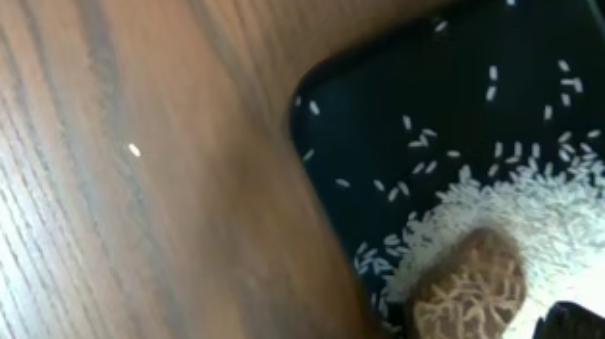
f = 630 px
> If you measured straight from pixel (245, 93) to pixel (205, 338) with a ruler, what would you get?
approximately 108 millimetres
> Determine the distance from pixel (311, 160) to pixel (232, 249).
approximately 52 millimetres
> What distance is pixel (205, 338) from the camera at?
approximately 275 millimetres
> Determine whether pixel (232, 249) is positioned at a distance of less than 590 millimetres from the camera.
yes
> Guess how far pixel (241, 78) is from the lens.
approximately 272 millimetres
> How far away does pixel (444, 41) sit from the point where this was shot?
approximately 294 millimetres
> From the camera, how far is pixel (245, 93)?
approximately 273 millimetres
